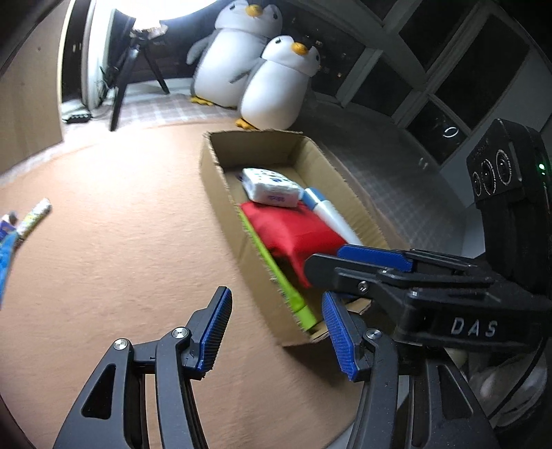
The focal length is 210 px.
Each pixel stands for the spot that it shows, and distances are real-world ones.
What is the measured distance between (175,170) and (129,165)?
7.5 cm

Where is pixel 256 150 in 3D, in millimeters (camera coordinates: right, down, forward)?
(-30, -121, 285)

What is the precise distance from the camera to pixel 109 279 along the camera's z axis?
0.537 ft

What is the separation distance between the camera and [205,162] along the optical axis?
0.239 meters

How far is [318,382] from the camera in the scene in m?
0.187

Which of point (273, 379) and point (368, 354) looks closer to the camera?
point (368, 354)

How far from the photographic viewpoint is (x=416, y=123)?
1.090 metres

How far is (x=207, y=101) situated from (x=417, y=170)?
827 mm

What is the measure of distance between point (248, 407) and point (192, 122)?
1.459 ft

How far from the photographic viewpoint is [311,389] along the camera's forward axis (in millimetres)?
181

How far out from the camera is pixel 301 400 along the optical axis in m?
0.171

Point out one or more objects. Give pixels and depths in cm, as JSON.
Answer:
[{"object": "box", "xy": [213, 173], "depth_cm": 21.9}]

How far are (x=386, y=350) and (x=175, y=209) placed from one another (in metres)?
0.249

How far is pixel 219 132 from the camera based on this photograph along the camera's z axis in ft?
0.763

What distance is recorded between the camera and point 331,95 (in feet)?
2.356

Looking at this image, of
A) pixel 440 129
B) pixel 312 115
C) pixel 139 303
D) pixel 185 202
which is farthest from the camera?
pixel 440 129

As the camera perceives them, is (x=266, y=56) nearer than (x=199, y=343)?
No

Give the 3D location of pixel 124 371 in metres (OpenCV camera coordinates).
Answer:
(-0.053, 0.047, 0.048)
